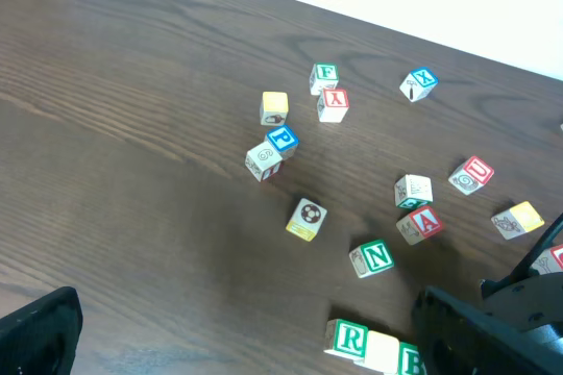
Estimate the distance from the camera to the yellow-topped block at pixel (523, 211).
38.0 cm from the camera.
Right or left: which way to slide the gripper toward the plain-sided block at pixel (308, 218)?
That's right.
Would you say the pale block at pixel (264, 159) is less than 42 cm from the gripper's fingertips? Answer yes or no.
yes
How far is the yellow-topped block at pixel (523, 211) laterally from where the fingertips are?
31.7 cm to the right.
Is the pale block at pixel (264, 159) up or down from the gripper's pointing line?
In the gripper's frame, pointing straight at the pale block at pixel (264, 159) requires the gripper to move down.
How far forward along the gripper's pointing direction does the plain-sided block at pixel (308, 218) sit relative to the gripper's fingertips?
The plain-sided block at pixel (308, 218): 23.4 cm.
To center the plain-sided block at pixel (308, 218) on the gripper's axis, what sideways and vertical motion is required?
It's 6.7 cm to the right and 11.2 cm down.
